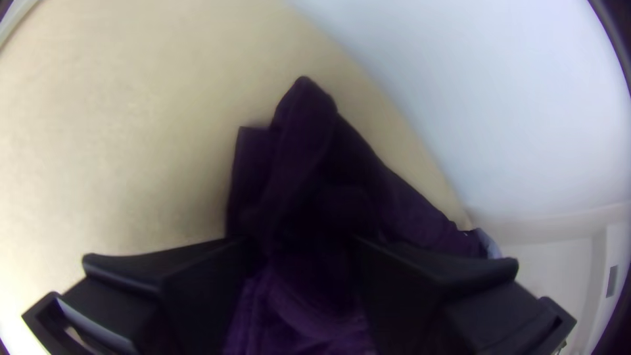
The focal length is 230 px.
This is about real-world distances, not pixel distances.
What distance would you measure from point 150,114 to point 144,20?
6.1 cm

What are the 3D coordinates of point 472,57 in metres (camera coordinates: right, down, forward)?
(0.267, -0.193, 0.234)

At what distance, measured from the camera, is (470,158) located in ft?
1.54

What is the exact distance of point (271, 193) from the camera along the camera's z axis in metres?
0.12

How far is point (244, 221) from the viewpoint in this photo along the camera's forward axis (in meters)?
0.11

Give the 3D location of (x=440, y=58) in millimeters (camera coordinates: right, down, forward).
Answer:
(219, -193, 265)

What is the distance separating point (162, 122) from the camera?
0.09 m

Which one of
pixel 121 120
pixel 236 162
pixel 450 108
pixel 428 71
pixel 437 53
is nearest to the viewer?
pixel 121 120

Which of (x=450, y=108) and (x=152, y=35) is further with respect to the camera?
(x=450, y=108)

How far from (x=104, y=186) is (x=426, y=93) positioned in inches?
17.68

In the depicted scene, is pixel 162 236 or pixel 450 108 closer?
pixel 162 236

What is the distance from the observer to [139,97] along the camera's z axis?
0.08m

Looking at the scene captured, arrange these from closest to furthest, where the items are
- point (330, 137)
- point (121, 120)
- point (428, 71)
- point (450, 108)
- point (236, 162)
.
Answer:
point (121, 120), point (236, 162), point (330, 137), point (428, 71), point (450, 108)

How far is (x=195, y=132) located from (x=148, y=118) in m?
0.03

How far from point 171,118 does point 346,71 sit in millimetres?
151

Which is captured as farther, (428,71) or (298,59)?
(428,71)

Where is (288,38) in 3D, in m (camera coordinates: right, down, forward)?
(-0.008, -0.105, 0.142)

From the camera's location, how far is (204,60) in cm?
10.3

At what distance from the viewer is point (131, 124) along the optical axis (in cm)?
8.0

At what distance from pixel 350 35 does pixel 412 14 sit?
0.10 meters

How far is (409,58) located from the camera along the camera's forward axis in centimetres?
29.0

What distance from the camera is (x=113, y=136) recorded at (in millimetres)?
74

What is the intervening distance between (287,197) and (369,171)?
0.06 m
